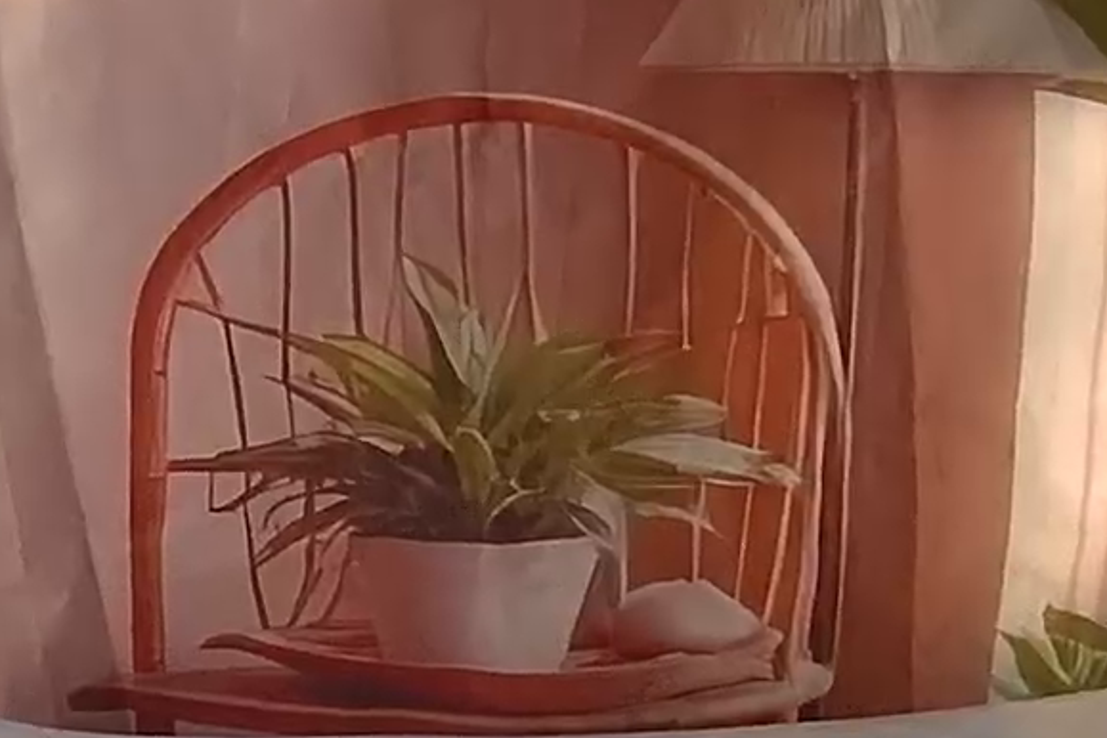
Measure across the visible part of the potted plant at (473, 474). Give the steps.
Actual size ~ 20.9 cm
Edge pixels: (355, 596), (604, 339)
Apparent size = sqrt((604 - 355)**2 + (596 - 339)**2) = 358 px
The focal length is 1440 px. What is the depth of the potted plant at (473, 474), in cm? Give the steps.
Depth = focal length * actual size / apparent size = 1440 * 20.9 / 358 = 84.1 cm
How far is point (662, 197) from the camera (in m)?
0.748
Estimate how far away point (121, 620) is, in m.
0.863
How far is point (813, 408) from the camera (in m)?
0.786
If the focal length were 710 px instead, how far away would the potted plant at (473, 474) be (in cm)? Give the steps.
Depth = focal length * actual size / apparent size = 710 * 20.9 / 358 = 41.4 cm
